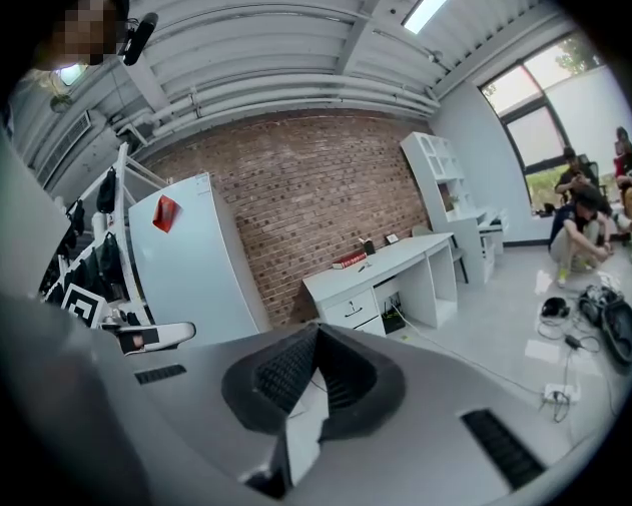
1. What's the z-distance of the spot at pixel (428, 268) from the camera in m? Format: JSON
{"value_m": 0.95}
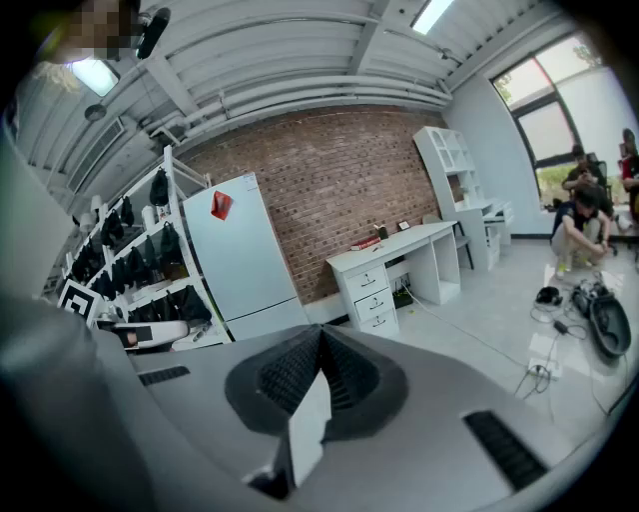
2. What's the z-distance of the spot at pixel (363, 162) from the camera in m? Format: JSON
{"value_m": 1.53}
